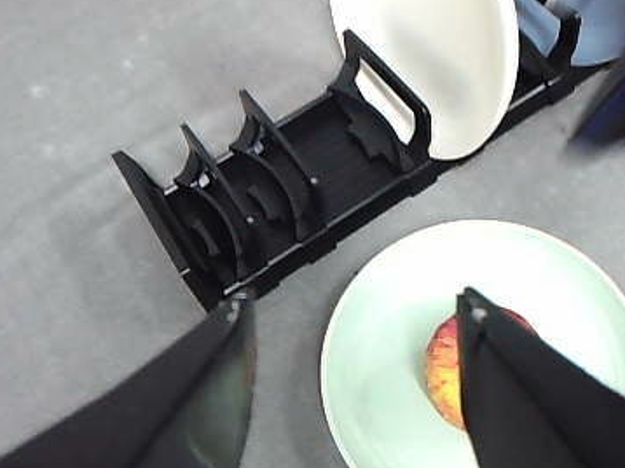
If an object at the centre and the apple were listed from right to left, would the apple be listed before or after the centre object?

before

If a hand at the photo's centre retreats from the apple, does it go left or right?

left

